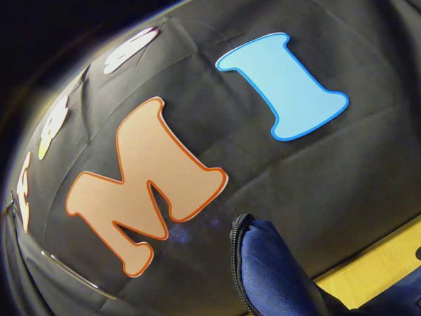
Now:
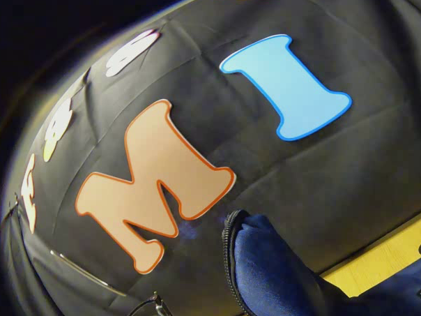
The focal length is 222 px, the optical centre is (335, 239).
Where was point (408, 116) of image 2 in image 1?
[406, 118]
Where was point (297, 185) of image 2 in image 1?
[291, 187]
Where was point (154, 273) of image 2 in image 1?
[143, 277]
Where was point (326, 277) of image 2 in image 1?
[320, 282]
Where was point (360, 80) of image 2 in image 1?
[357, 80]
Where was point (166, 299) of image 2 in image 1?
[156, 303]
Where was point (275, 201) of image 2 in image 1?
[268, 204]
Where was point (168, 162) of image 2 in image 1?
[159, 162]
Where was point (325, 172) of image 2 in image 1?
[320, 174]
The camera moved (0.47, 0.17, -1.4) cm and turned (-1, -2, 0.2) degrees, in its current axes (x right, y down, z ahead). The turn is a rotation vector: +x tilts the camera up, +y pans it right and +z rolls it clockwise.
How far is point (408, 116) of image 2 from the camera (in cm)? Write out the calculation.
Match in image 1: (406, 118)
Lens distortion: too large to triangulate
Estimated depth ≈ 39.8 cm
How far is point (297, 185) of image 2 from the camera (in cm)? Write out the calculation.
Match in image 1: (291, 187)
Lens distortion: too large to triangulate
Estimated depth ≈ 42.1 cm
